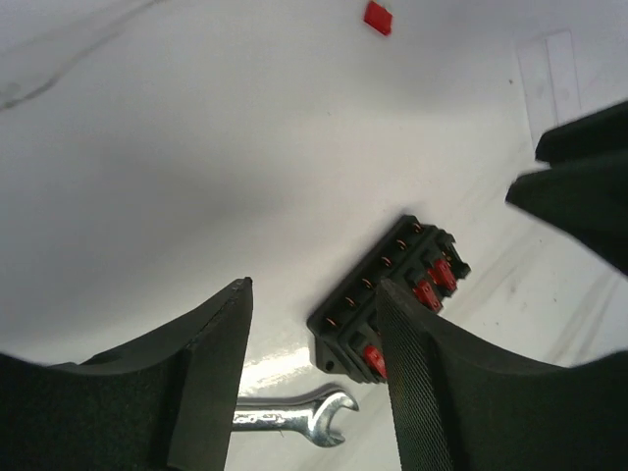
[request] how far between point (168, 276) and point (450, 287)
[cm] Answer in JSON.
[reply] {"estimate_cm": 14.9}
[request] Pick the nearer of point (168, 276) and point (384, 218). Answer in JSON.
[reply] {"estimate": "point (168, 276)"}
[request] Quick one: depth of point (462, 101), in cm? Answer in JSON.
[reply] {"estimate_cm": 26.1}
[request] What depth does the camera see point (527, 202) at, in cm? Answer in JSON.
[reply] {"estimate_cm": 14.6}
